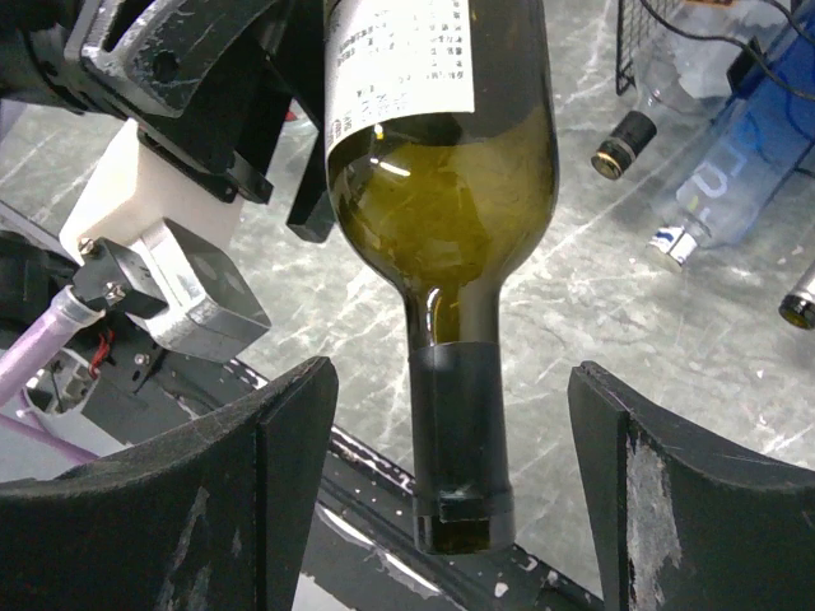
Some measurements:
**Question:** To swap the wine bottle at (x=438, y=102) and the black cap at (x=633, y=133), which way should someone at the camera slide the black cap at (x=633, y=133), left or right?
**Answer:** left

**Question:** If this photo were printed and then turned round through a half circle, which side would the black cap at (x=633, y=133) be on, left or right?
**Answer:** left

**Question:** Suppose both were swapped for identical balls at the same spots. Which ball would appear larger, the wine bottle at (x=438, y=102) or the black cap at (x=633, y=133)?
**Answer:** the wine bottle

